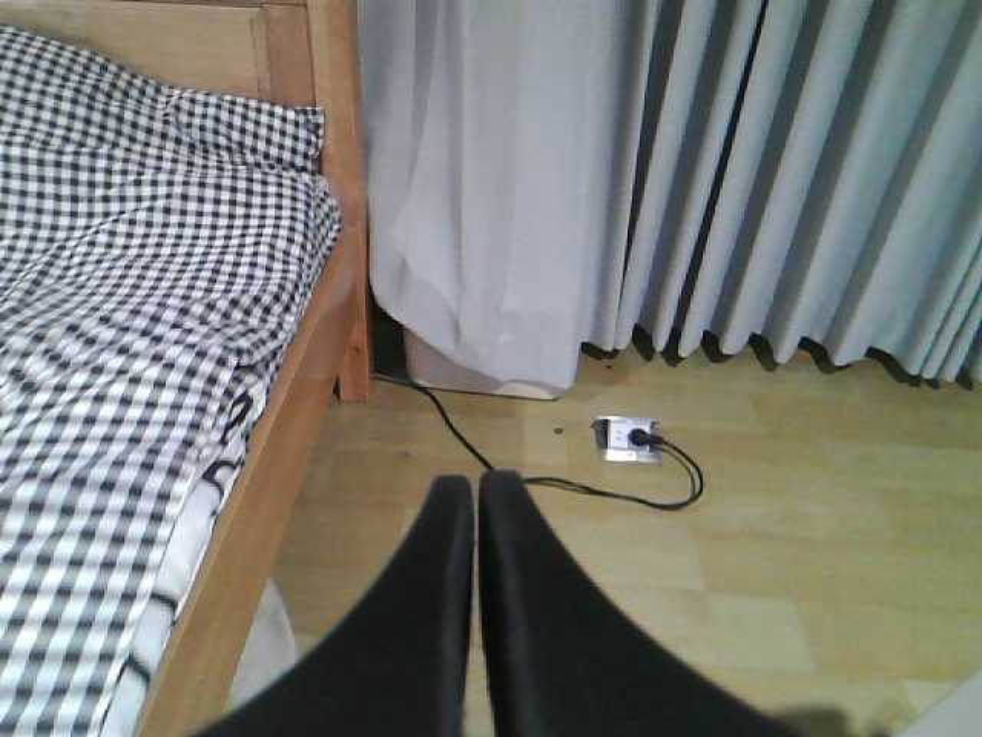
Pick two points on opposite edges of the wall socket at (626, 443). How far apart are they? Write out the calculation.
Real size ≈ 8.9 cm
Endpoints: (626, 416), (626, 461)
Size in pixels = 461 − 416 = 45 px
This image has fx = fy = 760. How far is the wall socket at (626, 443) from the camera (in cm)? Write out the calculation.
Depth = focal length × real size ÷ size in pixels = 760 × 8.9 ÷ 45 = 150.3 cm
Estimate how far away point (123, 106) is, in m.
1.112
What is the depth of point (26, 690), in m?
0.484
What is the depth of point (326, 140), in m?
1.170
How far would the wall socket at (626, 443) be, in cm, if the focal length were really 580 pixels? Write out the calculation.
Depth = focal length × real size ÷ size in pixels = 580 × 8.9 ÷ 45 = 114.7 cm
